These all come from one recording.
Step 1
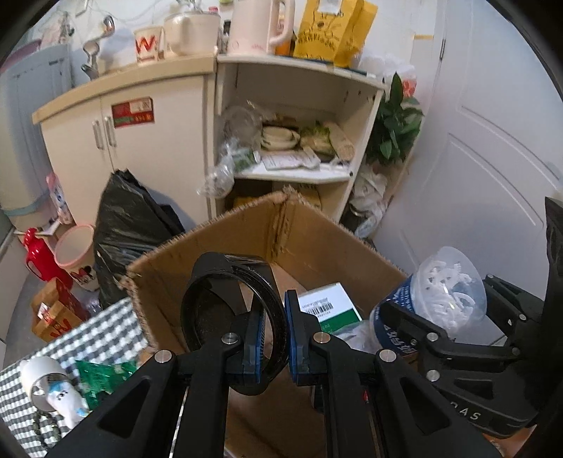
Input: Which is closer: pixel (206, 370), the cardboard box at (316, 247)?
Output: Pixel (206, 370).
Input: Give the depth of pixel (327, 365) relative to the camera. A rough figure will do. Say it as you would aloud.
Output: Seven centimetres.
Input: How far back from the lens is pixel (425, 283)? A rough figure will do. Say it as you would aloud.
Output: Eleven centimetres.
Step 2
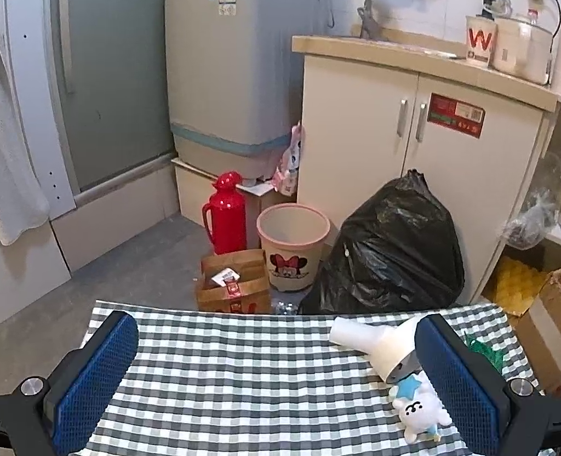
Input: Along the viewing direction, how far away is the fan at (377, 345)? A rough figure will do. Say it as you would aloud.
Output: Thirty-five centimetres.
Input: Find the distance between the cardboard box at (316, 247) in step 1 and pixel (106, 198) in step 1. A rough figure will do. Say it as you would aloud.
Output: Sixty-four centimetres.
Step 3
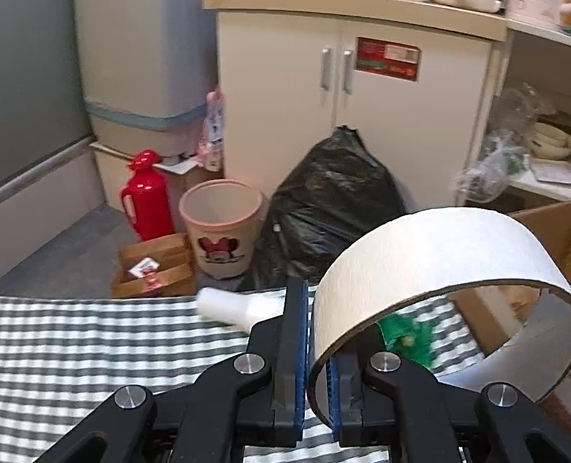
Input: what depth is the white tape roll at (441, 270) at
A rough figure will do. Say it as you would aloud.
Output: Eight centimetres.
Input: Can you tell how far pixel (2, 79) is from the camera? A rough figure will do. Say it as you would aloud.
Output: Eighty-nine centimetres.
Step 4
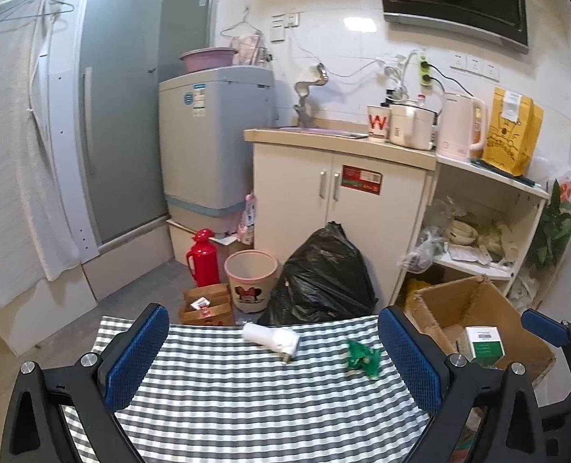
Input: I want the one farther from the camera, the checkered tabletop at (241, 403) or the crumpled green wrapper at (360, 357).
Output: The crumpled green wrapper.
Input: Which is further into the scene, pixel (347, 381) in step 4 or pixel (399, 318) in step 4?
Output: Pixel (347, 381) in step 4.
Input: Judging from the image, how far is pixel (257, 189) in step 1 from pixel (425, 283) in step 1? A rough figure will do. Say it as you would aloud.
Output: Ninety-seven centimetres.
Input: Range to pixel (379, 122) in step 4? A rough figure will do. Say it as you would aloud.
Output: Seventy-seven centimetres.
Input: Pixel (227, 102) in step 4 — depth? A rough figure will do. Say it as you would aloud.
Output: Ninety-five centimetres.
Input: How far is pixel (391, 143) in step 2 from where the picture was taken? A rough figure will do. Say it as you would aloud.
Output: Eighty-eight centimetres.
